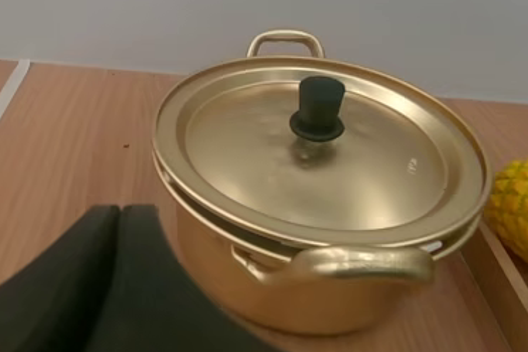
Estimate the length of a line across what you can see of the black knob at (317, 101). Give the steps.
Physical size ~ 3.5 cm
Endpoints: (316, 141), (319, 75)
Size in the image = sqrt((319 - 316)**2 + (141 - 75)**2) = 66 px
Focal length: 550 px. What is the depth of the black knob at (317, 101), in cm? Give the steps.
Distance = focal length * physical size / size in the image = 550 * 3.5 / 66 = 29.2 cm
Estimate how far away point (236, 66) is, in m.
0.35
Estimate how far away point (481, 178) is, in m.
0.27
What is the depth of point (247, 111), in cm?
31.8
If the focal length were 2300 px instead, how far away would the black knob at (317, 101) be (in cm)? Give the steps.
Distance = focal length * physical size / size in the image = 2300 * 3.5 / 66 = 122.0 cm
